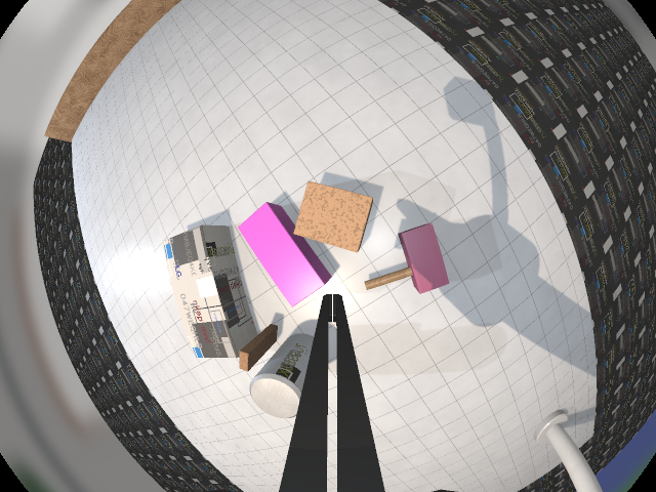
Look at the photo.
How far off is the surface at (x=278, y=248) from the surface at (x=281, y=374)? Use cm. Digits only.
14
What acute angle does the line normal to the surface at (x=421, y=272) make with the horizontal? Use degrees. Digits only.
90
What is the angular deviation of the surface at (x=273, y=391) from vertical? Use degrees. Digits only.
90
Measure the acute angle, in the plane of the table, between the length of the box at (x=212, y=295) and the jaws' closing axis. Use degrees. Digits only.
76
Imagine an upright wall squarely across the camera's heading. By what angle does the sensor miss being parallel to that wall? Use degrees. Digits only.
79
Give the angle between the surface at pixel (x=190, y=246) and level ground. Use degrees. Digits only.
0
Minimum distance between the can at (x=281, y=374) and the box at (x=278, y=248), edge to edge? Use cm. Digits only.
6
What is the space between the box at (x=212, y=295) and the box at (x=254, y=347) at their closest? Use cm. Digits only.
2
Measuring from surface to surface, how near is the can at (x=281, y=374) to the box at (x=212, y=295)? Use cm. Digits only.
4
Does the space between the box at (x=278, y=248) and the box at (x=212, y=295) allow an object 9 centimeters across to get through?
No
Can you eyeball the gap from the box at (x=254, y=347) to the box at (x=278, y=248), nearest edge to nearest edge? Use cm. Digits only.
6
